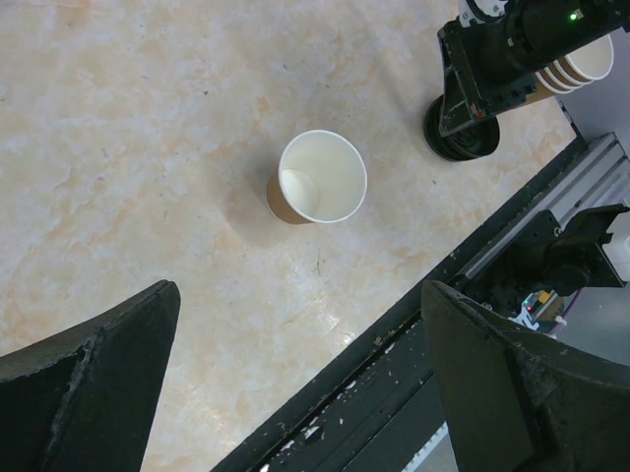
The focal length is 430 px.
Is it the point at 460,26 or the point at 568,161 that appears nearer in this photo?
the point at 460,26

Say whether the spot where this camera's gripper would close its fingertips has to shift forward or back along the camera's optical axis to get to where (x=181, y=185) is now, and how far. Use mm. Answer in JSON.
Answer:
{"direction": "forward", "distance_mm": 282}

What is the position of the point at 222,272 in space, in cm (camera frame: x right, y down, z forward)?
(-9.5, 3.8, 43.6)

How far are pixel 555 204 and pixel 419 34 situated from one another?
31.6 cm

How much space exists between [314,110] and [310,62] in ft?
0.198

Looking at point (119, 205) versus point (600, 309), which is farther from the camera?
point (600, 309)

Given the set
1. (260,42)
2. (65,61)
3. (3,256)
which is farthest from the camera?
(260,42)

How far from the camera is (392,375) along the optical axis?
0.496 meters

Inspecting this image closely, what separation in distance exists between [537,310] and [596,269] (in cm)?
15.3

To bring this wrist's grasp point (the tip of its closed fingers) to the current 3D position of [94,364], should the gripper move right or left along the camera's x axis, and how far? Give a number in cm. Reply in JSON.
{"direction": "left", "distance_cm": 4.0}

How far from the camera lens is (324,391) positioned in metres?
0.467

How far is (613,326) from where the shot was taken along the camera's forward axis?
25.40 inches

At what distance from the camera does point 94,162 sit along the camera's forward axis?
15.79 inches

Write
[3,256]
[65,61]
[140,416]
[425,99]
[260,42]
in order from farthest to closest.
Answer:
[425,99], [260,42], [65,61], [3,256], [140,416]

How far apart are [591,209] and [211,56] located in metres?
0.458

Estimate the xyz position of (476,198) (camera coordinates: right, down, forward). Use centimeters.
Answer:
(21.8, -5.1, 58.2)

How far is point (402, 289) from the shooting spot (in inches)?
20.40

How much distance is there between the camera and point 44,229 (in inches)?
14.86

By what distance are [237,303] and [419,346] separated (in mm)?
228

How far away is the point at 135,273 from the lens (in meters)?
0.403

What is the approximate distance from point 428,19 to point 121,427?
632 millimetres

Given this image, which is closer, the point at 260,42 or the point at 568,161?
the point at 260,42

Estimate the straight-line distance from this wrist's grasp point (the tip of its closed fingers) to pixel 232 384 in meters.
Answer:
0.316

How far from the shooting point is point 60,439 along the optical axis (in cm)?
7.5

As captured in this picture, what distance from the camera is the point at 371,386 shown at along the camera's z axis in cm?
48.4

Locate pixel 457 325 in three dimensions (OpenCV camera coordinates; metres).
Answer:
(0.038, 0.024, 0.116)

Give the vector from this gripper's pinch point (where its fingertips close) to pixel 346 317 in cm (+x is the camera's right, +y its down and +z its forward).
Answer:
(4.2, 7.3, 33.6)
